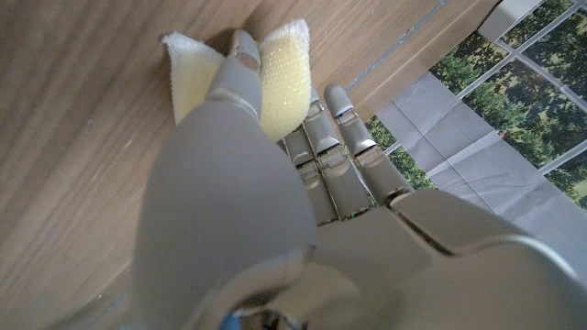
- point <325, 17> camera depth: 146 mm.
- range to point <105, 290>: 310 mm.
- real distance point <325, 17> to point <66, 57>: 143 mm.
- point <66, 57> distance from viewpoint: 79 mm.
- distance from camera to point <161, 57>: 100 mm.
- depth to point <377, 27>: 197 mm.
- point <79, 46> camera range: 79 mm.
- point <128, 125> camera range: 118 mm.
